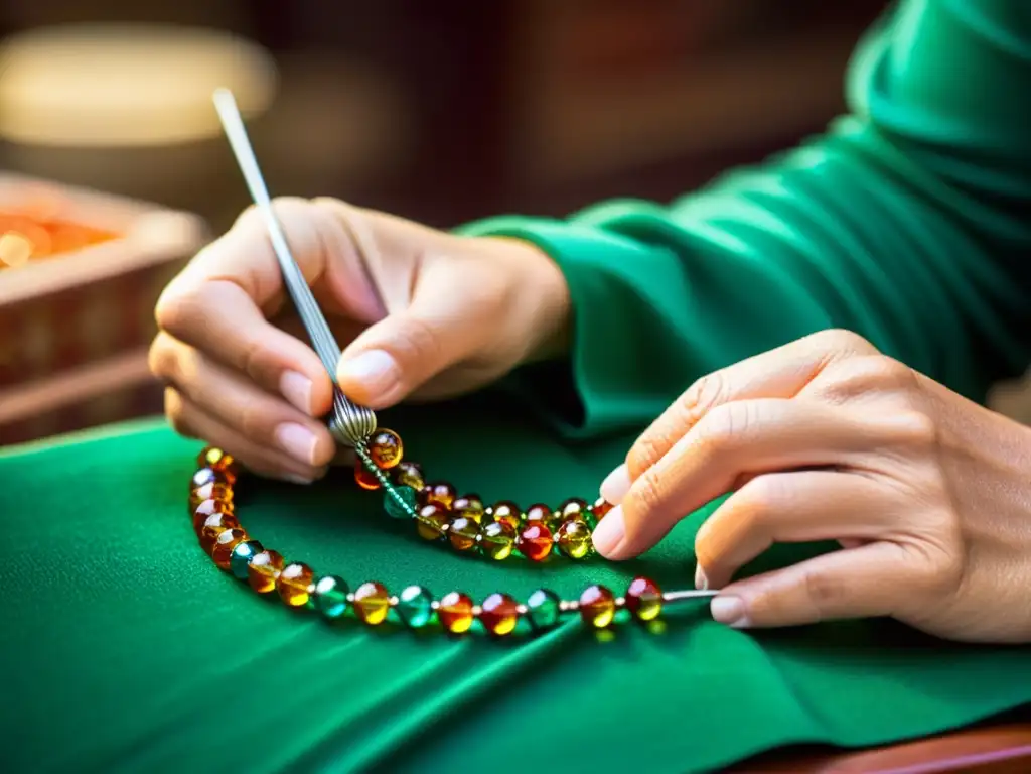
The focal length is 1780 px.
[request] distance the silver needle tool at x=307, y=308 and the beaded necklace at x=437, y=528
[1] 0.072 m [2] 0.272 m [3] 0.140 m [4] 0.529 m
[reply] 1
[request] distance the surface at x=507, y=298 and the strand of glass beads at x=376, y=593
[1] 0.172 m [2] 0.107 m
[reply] 2
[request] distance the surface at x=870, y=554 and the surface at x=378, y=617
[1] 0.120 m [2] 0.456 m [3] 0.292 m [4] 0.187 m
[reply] 1
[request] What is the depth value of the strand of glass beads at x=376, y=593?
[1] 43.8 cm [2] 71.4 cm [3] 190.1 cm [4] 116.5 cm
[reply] 1
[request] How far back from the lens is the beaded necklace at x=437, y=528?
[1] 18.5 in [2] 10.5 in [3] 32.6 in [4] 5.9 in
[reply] 1
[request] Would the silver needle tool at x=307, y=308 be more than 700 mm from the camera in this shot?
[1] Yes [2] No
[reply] 2
